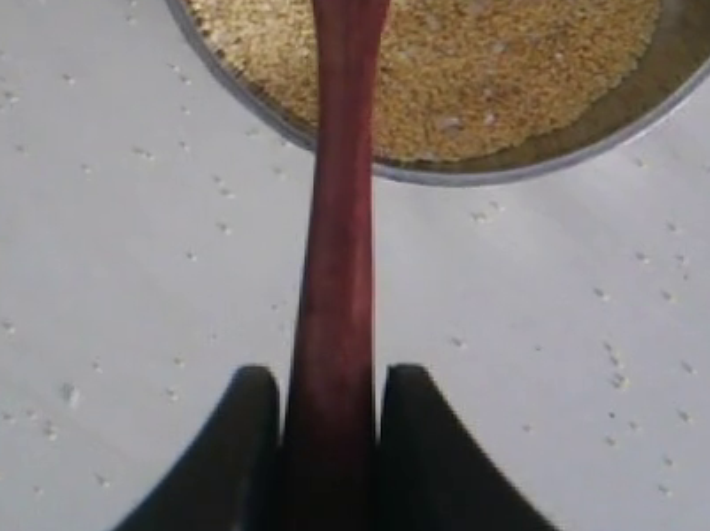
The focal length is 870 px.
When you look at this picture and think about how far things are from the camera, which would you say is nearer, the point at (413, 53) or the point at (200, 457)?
The point at (200, 457) is closest.
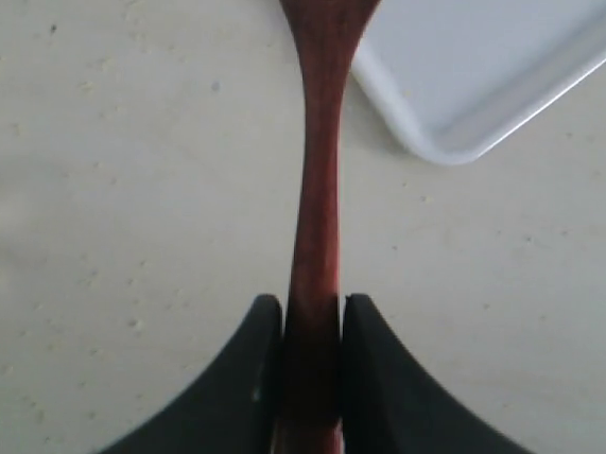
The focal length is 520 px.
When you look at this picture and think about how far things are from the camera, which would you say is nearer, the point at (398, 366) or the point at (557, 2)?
The point at (398, 366) is closest.
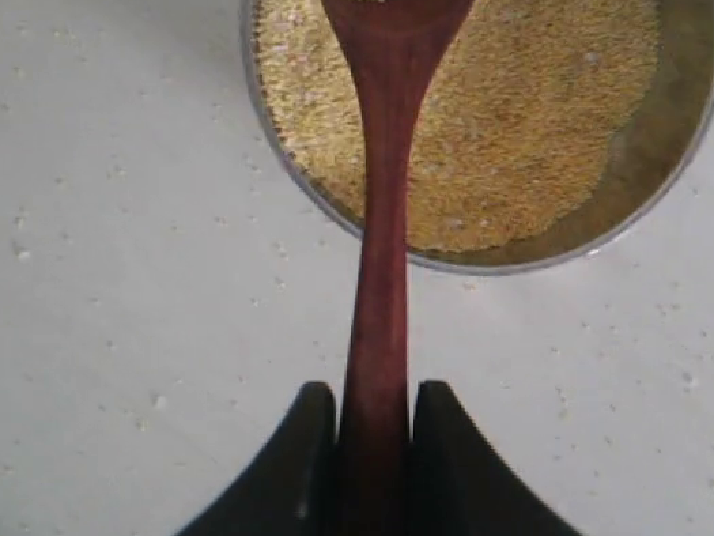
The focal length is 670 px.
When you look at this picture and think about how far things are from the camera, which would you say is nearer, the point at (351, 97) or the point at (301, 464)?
The point at (301, 464) is closest.
